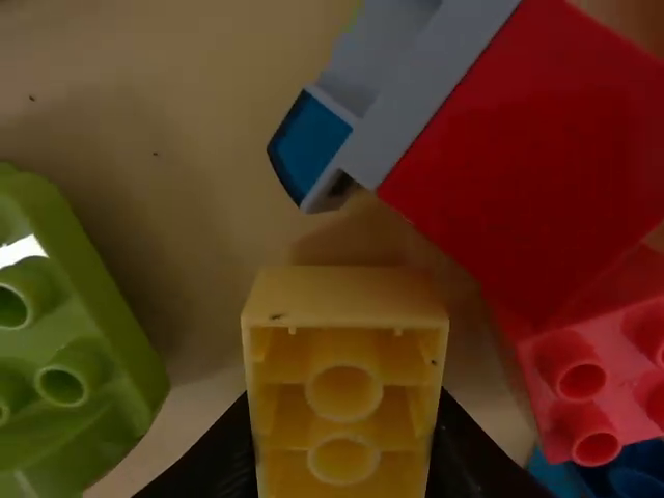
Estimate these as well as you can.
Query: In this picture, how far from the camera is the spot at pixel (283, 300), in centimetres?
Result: 7.2 cm
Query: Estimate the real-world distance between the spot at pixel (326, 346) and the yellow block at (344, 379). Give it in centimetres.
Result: 0.8 cm
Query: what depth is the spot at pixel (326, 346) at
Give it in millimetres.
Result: 70 mm
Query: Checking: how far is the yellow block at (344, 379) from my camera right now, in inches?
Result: 2.9 in
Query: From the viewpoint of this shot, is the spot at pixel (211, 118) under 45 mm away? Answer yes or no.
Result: No
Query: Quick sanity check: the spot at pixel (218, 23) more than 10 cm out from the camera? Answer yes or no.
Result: No
